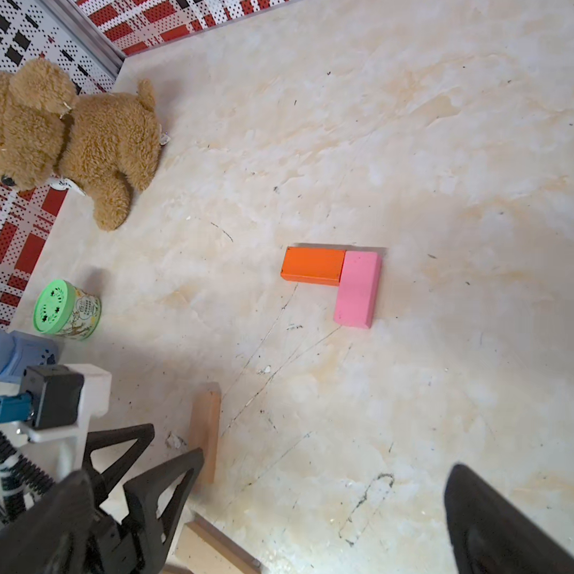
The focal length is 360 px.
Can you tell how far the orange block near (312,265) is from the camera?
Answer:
333 mm
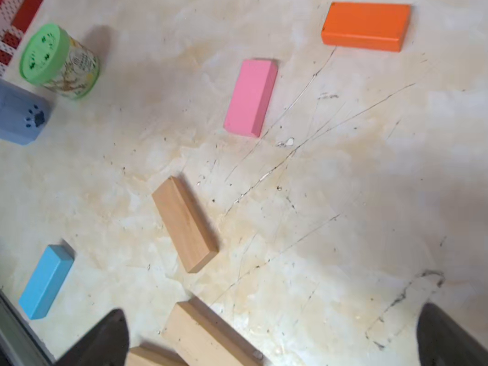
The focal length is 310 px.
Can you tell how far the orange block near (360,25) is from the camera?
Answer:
234 mm
